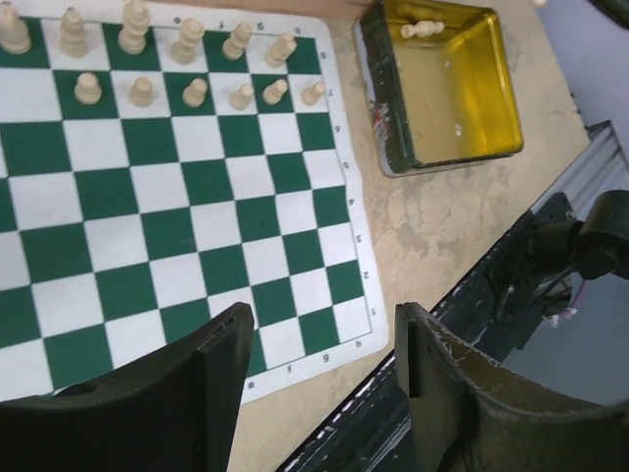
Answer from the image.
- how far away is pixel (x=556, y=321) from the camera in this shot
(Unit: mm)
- That's 538 millimeters.
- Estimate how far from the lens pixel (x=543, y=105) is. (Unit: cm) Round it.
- 58 centimeters or so.
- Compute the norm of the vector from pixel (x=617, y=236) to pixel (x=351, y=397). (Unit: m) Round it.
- 0.31 meters
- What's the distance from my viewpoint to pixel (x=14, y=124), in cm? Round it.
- 30 centimeters from the camera.
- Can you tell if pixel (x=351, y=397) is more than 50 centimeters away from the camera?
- No.
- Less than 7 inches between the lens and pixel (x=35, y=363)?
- No.
